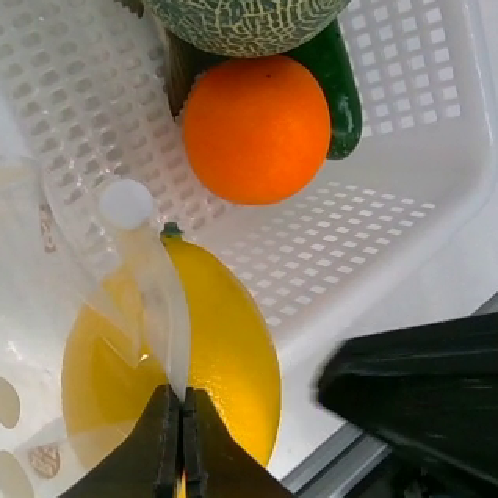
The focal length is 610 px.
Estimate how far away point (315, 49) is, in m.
0.33
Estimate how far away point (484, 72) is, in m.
0.33
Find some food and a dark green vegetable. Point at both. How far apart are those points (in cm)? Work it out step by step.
Food: at (256, 113), depth ≈ 28.8 cm
Dark green vegetable: at (324, 54), depth ≈ 33.1 cm
Gap across the image ≈ 6.3 cm
Depth gap = 33.1 − 28.8 = 4.3 cm
Distance = √(gap across the image² + depth gap²) = √(6.3² + 4.3²) = 7.6 cm
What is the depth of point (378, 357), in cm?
11.7
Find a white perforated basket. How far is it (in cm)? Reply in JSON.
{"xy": [50, 66], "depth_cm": 30.3}
